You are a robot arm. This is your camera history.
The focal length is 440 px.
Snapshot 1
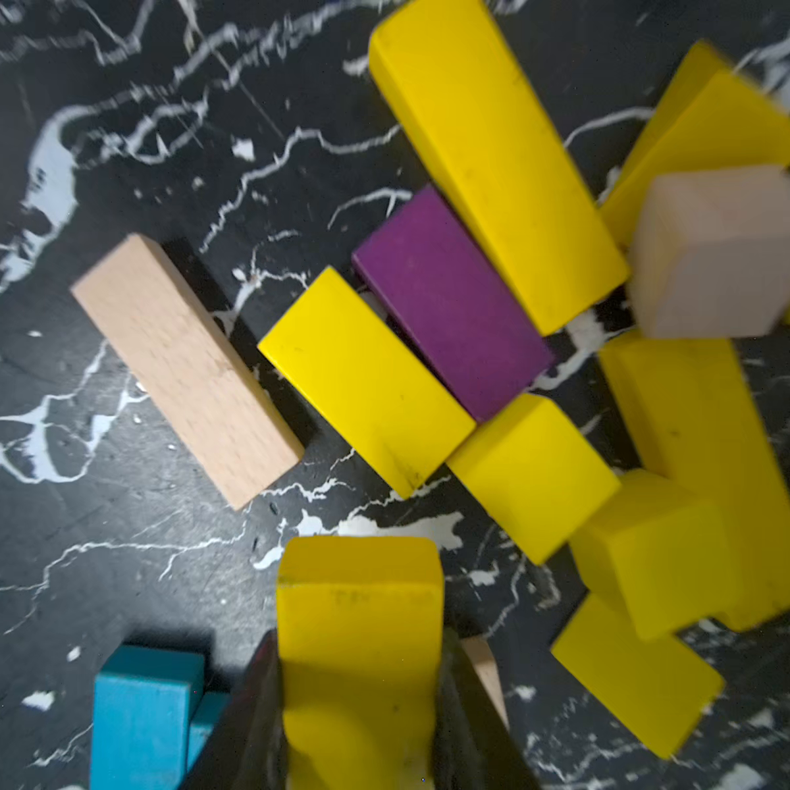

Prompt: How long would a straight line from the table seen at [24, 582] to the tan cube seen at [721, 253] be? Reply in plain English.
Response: It's about 8.4in.

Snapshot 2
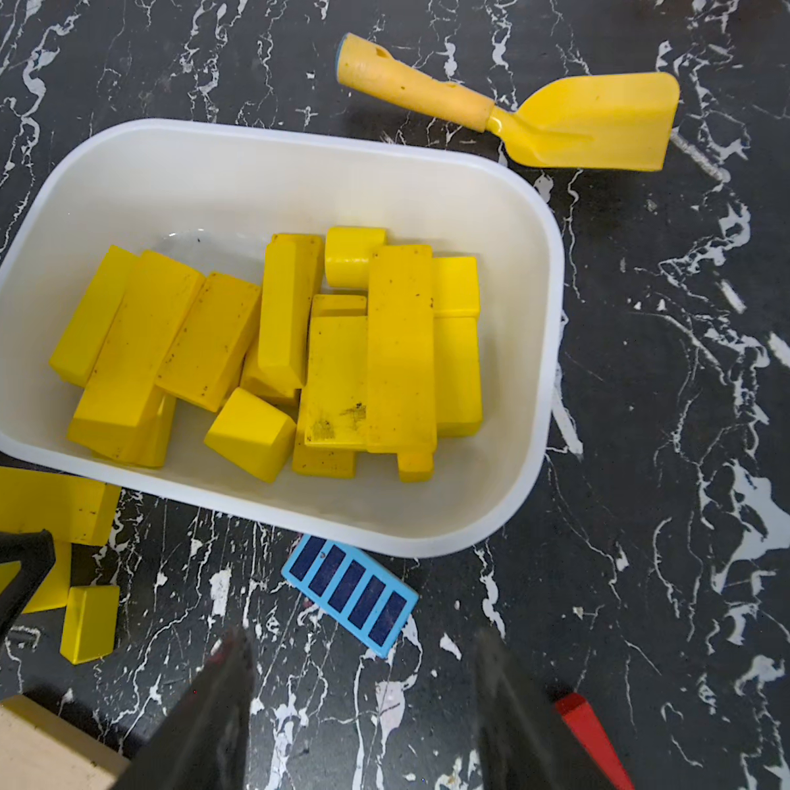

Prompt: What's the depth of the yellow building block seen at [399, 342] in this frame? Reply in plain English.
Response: The depth is 7.7in.

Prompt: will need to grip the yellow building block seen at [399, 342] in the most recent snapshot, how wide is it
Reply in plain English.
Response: Approximately 1.1in.

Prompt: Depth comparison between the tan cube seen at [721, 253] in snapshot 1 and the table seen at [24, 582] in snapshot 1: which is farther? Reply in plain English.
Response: The table is the farther one.

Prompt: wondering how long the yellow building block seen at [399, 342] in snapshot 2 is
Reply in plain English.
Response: close to 3.6in

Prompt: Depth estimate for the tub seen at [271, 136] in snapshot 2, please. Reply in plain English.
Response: 8.3in, roughly.

